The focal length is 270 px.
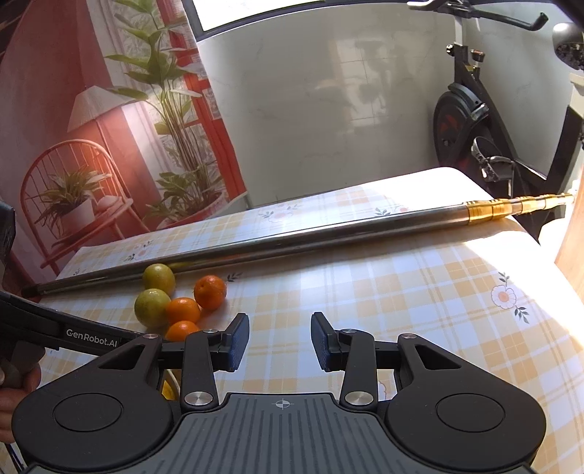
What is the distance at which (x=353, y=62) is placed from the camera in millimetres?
1023

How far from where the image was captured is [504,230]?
26.3cm

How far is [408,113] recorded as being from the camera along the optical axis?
1.142 m

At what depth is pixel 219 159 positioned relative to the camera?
3.677 ft

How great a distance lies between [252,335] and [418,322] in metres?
0.161

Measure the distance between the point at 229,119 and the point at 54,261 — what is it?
1.039 meters

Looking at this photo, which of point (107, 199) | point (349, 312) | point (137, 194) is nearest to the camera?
point (349, 312)

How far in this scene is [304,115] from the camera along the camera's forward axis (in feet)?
3.992

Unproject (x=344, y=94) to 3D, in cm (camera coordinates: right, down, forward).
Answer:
(30.7, -78.0, 113.5)

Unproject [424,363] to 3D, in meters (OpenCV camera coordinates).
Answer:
(0.048, 0.036, 0.076)

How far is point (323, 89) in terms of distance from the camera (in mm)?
1126

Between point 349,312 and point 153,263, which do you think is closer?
point 349,312

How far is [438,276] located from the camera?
25.1 cm

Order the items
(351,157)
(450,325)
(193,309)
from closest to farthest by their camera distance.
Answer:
(450,325) < (193,309) < (351,157)

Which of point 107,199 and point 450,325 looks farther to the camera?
point 107,199

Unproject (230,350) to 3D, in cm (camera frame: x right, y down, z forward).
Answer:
(-1.9, 3.6, 9.7)

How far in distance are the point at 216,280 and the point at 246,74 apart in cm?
119.4

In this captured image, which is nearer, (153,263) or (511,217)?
(511,217)

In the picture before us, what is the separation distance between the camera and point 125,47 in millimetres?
665

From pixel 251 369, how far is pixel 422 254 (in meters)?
0.220

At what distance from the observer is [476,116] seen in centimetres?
66.9

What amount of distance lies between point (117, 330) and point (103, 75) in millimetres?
1024

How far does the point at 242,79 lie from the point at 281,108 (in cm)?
24.7
